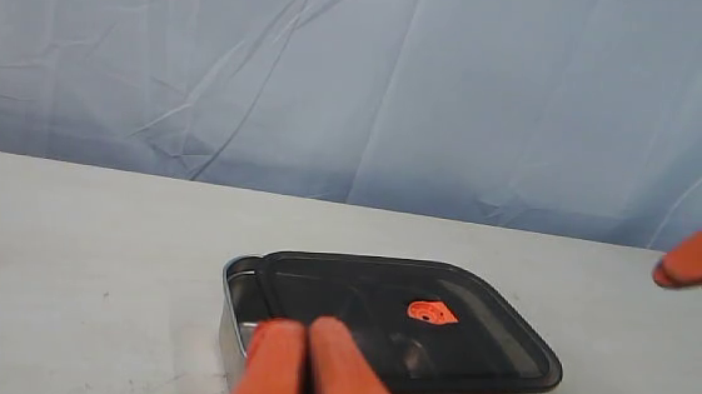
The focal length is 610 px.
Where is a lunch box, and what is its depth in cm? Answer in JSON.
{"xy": [237, 314], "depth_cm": 43.4}
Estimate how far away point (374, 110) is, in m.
0.83
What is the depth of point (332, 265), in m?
0.52
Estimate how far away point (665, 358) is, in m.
0.70
